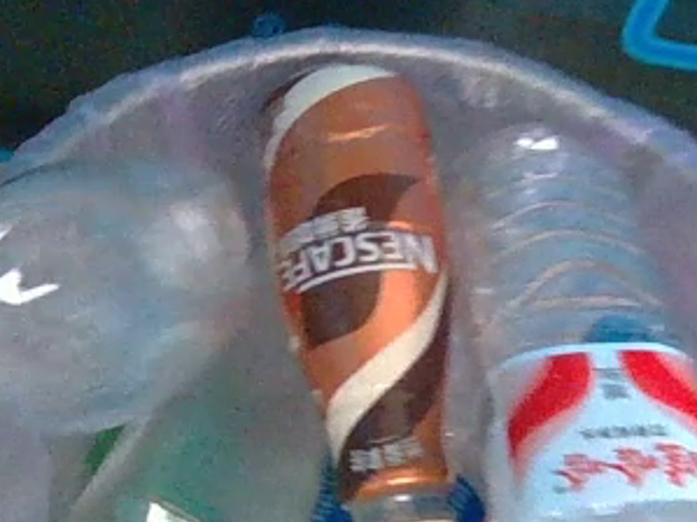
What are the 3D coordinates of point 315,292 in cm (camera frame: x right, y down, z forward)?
(-0.9, 1.0, 27.2)

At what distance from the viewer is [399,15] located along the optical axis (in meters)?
0.52

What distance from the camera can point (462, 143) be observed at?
0.32 meters

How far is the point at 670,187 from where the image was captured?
0.30 meters

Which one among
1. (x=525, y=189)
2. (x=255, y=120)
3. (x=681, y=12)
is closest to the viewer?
(x=525, y=189)

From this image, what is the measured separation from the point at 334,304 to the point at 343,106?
0.216 feet

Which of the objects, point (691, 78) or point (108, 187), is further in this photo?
point (691, 78)

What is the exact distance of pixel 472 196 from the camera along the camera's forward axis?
11.43 inches

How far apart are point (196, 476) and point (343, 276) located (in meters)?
0.07

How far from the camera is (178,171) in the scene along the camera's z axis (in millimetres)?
291

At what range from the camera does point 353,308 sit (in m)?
0.27

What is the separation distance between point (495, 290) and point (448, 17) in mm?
302

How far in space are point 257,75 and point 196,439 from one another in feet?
0.40

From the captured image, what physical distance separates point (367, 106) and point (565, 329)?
101 mm

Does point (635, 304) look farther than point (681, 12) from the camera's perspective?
No

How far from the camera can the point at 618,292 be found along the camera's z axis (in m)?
0.24

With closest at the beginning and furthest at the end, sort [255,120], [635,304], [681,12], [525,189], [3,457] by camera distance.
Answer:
[3,457]
[635,304]
[525,189]
[255,120]
[681,12]

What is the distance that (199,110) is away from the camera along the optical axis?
0.985ft

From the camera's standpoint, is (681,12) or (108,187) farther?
(681,12)

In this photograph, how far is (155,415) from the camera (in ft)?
0.86

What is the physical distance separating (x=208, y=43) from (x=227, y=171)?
24.3 centimetres

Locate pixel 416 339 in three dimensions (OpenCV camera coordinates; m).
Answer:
(0.020, 0.023, 0.264)

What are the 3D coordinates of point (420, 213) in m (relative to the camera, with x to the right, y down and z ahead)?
(0.023, -0.015, 0.281)
